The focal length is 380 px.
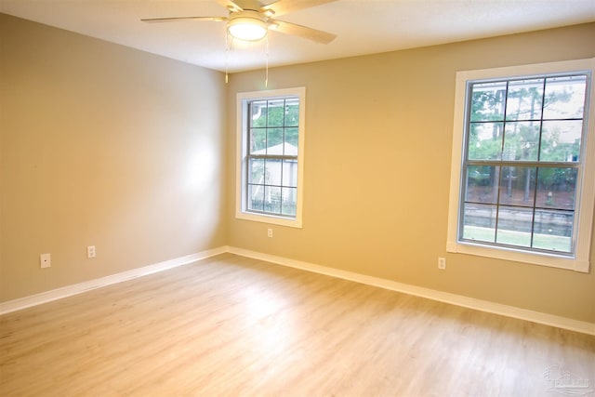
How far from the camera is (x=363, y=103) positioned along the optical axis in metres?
4.00

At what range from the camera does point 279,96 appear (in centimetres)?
464

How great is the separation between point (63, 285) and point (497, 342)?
376 centimetres

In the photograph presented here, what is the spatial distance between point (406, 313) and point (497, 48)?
2426mm

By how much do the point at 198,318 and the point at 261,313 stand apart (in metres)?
0.53

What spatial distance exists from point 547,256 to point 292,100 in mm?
3124

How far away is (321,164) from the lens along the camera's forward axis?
4363 mm

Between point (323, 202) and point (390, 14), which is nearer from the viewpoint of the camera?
point (390, 14)

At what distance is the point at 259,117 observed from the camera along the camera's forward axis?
5.01 metres

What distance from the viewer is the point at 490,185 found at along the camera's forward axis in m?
3.45

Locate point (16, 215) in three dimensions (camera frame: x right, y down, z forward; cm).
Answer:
(-236, 14, 317)

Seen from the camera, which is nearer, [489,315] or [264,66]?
[489,315]

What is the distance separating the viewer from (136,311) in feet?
10.6

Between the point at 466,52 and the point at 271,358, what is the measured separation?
3052mm

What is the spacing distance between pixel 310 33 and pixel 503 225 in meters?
2.43

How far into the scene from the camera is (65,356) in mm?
2514

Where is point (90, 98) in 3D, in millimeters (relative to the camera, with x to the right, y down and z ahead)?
(-1970, -956, 3598)

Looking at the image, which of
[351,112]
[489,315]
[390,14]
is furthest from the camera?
[351,112]

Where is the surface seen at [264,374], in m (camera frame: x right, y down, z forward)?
(-0.21, 1.11, 2.38)

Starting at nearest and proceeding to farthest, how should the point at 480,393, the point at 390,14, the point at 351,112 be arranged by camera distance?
the point at 480,393 → the point at 390,14 → the point at 351,112

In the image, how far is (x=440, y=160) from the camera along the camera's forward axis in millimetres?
3578

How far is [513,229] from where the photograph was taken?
3365mm

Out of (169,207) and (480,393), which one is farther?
(169,207)
